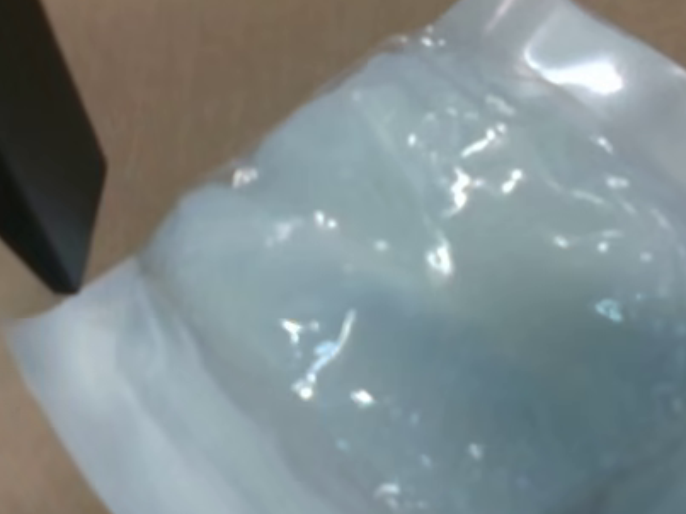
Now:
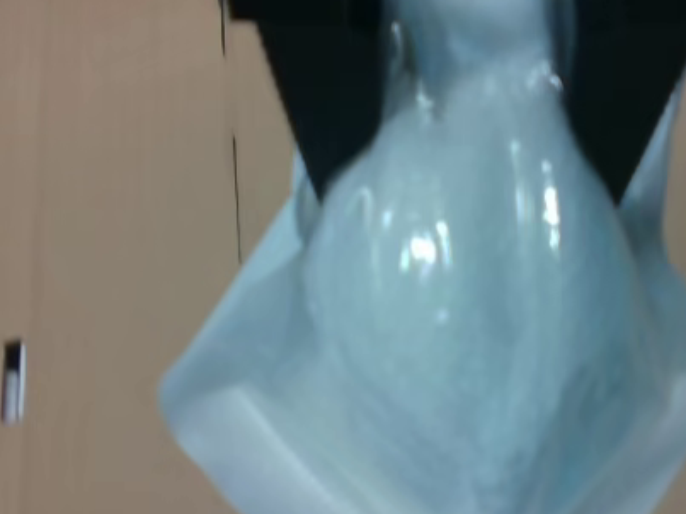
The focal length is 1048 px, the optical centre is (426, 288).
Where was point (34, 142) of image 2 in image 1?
out of view
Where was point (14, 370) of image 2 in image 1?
out of view
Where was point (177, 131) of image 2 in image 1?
out of view
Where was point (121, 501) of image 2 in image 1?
out of view
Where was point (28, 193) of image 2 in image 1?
out of view
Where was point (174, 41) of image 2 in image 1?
out of view
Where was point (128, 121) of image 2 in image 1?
out of view
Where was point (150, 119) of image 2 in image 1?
out of view
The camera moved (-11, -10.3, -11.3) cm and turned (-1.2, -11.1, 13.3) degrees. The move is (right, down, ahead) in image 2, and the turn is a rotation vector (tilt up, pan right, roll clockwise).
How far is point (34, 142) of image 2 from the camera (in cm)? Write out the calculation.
In image 1: out of view, so can't triangulate
Depth ~ 38.7 cm
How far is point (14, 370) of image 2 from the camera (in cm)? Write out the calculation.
In image 1: out of view, so can't triangulate
Depth ~ 34.7 cm
